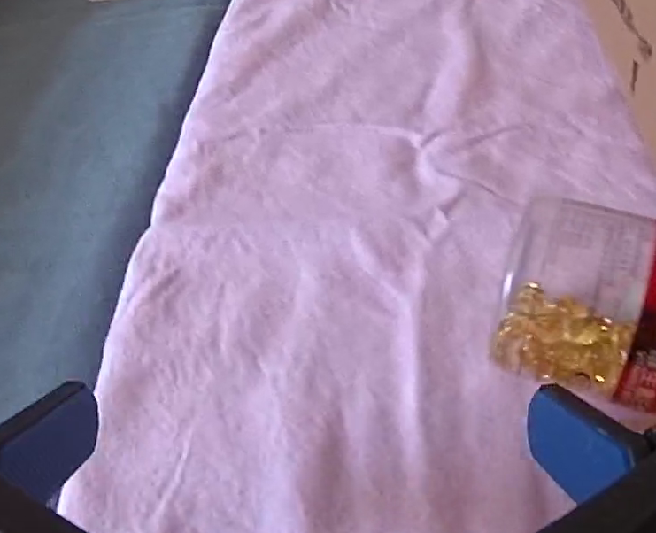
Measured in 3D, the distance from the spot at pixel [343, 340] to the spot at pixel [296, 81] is 5.1 inches.
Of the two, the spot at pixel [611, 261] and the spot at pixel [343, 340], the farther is the spot at pixel [343, 340].
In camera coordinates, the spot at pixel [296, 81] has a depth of 10.5 inches.
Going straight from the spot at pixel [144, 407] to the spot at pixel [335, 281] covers 2.6 inches.
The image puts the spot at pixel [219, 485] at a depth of 6.3 inches.
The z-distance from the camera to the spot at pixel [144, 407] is 7.0 inches.
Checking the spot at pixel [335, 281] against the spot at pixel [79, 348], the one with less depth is the spot at pixel [335, 281].
